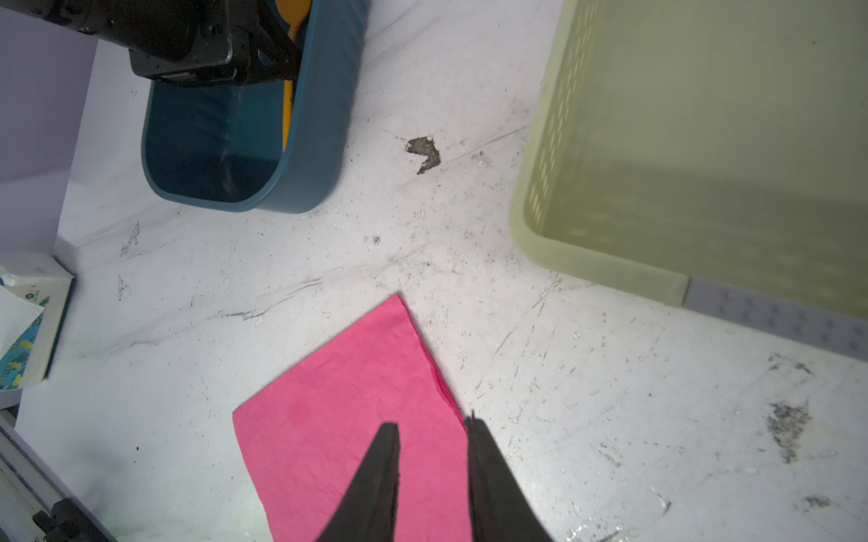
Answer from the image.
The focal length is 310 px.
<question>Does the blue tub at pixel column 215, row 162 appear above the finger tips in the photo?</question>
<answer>yes</answer>
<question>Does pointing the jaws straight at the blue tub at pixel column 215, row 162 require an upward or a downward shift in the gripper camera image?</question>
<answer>up</answer>
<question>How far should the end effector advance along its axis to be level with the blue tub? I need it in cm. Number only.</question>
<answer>24.4</answer>
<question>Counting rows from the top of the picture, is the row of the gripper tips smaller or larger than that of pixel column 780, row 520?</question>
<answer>smaller</answer>
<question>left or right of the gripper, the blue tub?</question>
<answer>left</answer>
